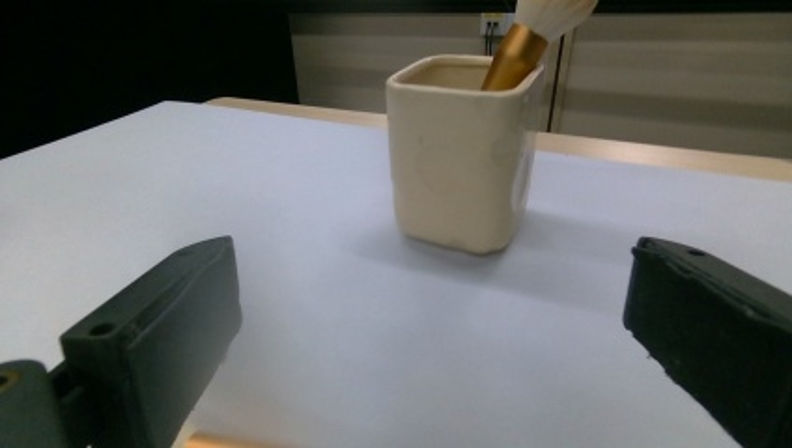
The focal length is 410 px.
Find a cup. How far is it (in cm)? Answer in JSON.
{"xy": [462, 155], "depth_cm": 22.6}
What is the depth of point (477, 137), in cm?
21.7
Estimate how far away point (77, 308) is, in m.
0.25
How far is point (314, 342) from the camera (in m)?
0.22
